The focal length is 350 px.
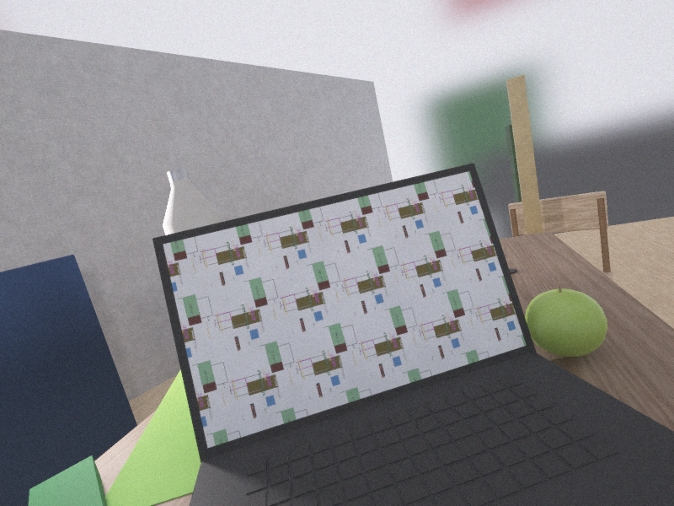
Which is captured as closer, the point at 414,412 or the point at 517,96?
the point at 414,412

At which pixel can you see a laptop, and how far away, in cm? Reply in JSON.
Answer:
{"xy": [387, 363], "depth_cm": 36.1}

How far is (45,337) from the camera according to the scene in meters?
1.37

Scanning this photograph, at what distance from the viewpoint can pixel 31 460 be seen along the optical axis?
127.4cm

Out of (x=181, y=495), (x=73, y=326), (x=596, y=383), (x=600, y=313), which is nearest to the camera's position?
(x=181, y=495)

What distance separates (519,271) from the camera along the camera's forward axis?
26.47 inches

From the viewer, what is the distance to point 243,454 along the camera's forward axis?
325mm

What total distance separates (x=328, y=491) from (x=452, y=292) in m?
0.22

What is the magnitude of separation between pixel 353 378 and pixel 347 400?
0.02 metres

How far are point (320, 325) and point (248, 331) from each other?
7.2 cm

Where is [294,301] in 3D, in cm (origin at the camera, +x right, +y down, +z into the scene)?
(-4.4, 5.0, 36.0)

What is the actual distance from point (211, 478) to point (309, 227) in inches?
9.69

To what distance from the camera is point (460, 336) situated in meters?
0.37

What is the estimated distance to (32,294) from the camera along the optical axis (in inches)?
53.21

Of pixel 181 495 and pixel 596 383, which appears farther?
pixel 596 383

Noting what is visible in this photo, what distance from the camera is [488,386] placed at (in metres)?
0.34

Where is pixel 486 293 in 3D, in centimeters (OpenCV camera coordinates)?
(16.3, 4.5, 38.3)

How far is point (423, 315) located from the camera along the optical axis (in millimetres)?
372
